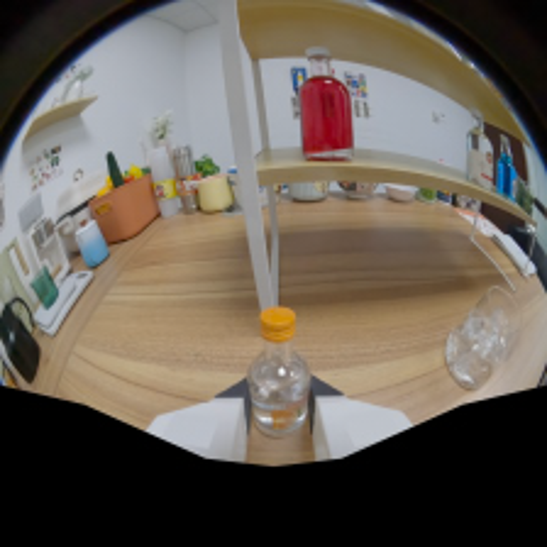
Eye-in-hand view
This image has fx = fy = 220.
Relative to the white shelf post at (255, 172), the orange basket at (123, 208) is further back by 12.3 in.
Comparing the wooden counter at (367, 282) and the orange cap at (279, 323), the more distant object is the wooden counter.
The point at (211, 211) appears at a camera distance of 21.0 in.
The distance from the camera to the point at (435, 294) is 8.9 in.
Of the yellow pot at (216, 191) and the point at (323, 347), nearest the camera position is the point at (323, 347).
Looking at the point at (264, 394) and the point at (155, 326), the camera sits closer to the point at (264, 394).
